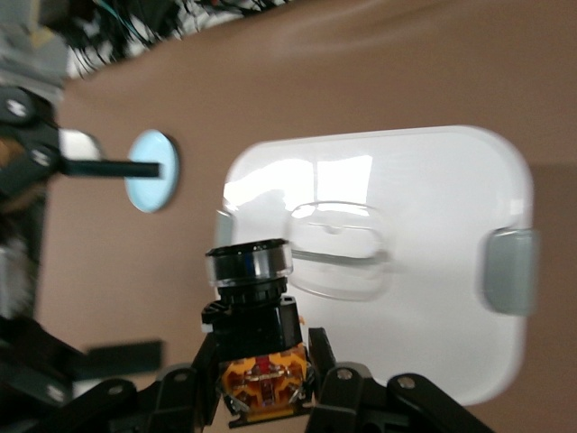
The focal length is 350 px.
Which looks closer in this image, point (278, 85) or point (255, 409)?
point (255, 409)

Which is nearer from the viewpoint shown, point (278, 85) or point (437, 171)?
point (437, 171)

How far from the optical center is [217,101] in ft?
2.30

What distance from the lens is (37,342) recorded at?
0.20 meters

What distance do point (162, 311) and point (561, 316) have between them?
2.253 feet

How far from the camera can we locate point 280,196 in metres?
0.40

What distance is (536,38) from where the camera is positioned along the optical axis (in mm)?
399

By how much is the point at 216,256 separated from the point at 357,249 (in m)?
0.23

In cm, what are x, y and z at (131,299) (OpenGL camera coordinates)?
(-37.8, -19.4, -82.1)

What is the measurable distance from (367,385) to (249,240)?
1.046ft

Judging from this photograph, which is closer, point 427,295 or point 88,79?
point 427,295

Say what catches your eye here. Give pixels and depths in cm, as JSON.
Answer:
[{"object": "switch", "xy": [257, 335], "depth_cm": 12.4}]

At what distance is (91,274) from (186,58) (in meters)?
0.62

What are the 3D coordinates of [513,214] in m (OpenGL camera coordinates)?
(0.173, 0.003, -0.269)

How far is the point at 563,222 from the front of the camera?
14.68 inches

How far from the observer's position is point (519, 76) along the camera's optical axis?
40.6 cm

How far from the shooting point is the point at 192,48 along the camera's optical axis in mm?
764

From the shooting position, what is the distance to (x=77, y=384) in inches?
7.73
